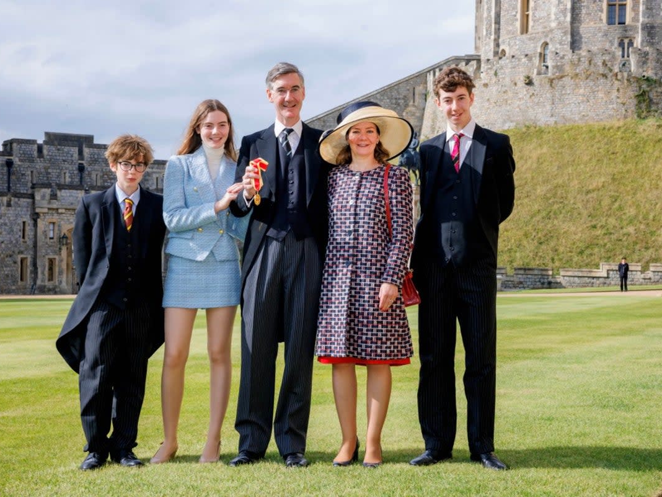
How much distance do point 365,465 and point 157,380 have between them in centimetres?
428

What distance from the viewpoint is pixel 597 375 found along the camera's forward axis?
8844 millimetres

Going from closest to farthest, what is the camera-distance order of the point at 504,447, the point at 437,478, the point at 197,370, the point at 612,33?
the point at 437,478
the point at 504,447
the point at 197,370
the point at 612,33

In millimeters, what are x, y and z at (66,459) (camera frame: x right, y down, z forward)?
(-1656, 1317, 5509)

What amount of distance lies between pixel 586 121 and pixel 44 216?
29045mm

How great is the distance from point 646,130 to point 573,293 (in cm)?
2101

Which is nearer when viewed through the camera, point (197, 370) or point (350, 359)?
point (350, 359)

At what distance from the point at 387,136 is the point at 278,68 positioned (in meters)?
0.83

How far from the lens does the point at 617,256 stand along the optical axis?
38559 mm

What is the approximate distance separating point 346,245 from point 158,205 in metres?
1.35

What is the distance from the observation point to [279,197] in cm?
561

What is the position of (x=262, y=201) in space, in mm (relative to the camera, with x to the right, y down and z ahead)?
(-438, -297, 5634)

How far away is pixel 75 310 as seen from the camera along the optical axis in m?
5.64

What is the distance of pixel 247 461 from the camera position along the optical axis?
5365 mm

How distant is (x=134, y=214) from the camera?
227 inches

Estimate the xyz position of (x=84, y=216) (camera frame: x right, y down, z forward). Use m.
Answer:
(-1.60, -0.21, 5.73)

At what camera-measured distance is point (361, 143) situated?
556cm

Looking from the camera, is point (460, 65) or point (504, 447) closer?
point (504, 447)

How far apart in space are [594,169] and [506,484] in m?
41.5

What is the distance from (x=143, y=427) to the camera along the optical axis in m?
6.63

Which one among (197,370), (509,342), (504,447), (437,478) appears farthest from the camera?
(509,342)

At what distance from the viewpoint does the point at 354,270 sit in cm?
544

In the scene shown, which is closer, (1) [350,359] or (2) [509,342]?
(1) [350,359]
